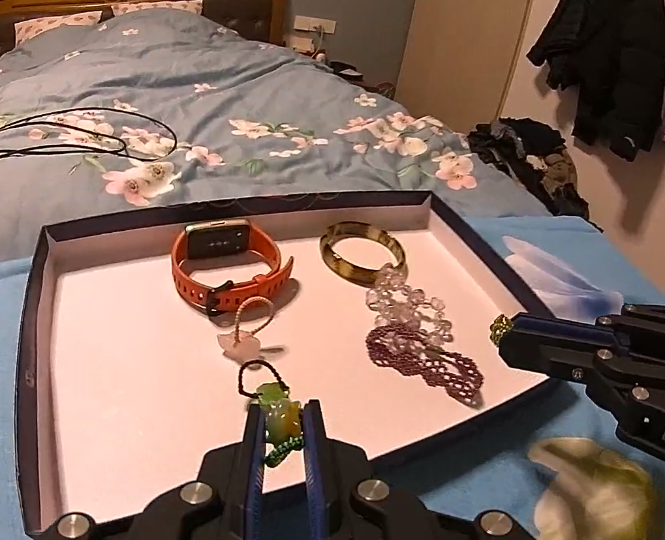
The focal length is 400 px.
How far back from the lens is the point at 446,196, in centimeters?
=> 68.8 centimeters
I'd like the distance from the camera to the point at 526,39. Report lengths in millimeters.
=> 1553 millimeters
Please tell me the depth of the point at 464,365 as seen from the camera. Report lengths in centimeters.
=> 22.5 centimeters
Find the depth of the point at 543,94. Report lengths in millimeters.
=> 1559 millimeters
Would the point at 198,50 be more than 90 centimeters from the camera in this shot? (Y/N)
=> Y
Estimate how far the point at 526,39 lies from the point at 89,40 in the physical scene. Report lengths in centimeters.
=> 193.8 centimeters
